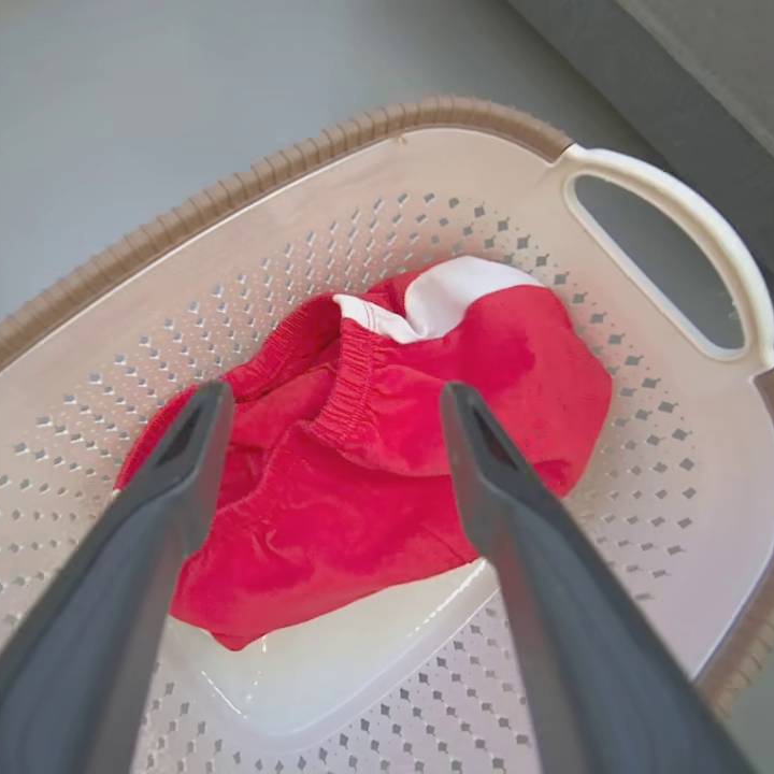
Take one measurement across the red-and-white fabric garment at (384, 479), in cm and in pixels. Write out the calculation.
Physical span ≈ 15.0 cm
Edges: (315, 297), (422, 578)
Apparent span = √((422 − 315)² + (578 − 297)²) = 301 px
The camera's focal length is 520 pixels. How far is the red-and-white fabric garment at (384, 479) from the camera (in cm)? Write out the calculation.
Depth = focal length × physical span / apparent span = 520 × 15.0 / 301 = 25.9 cm
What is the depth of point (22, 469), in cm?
18.4
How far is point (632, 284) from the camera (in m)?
0.217
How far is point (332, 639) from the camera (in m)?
0.271
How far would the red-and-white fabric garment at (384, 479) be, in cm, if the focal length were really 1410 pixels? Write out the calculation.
Depth = focal length × physical span / apparent span = 1410 × 15.0 / 301 = 70.3 cm
